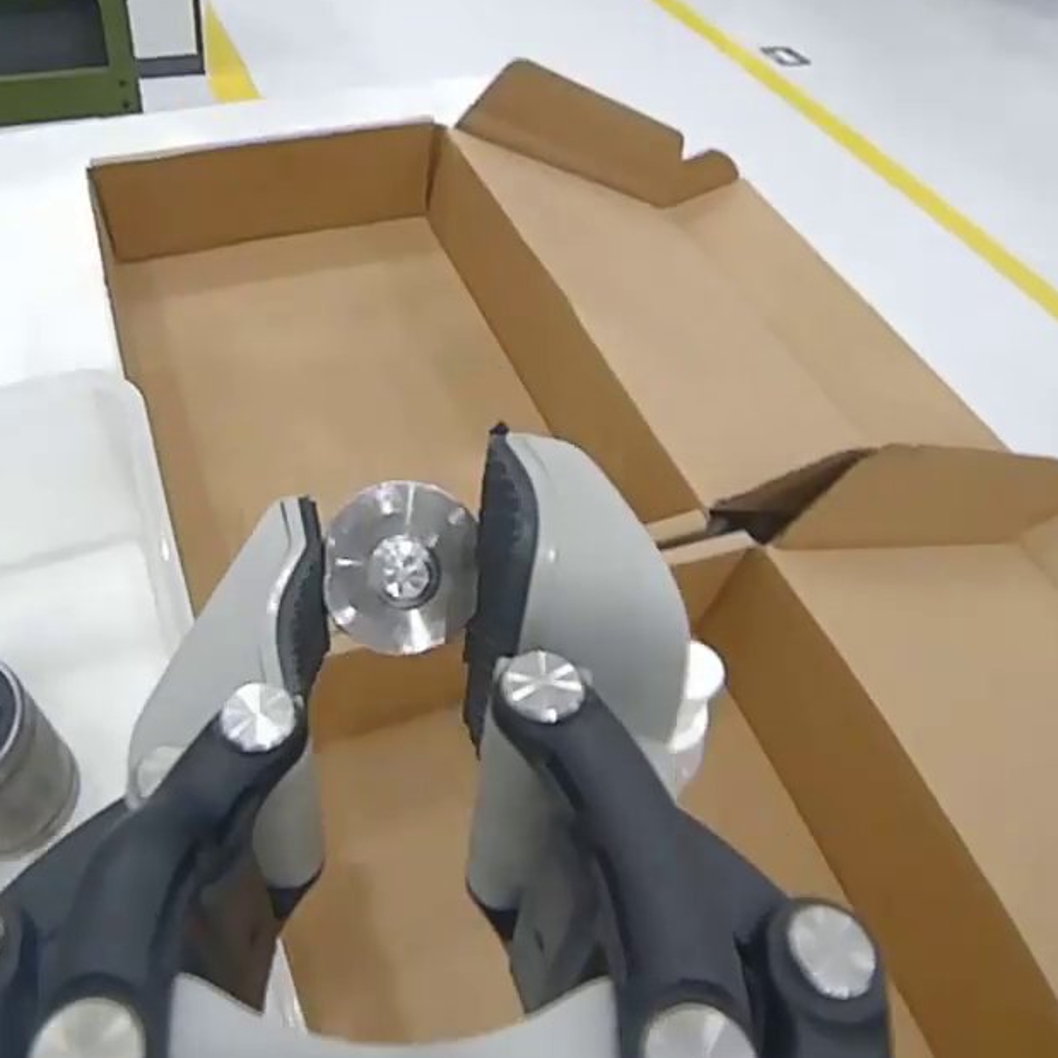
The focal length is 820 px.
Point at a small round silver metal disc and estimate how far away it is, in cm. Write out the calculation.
Pixel: (400, 544)
Opposite edges: (399, 481), (399, 653)
Size in pixels = 653 - 481 = 172 px
Real size ~ 2.8 cm
Distance from the camera = focal length * real size / size in pixels = 820 * 2.8 / 172 = 13.3 cm
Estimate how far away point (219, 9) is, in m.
2.12
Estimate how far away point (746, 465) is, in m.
0.38
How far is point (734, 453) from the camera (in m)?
0.38
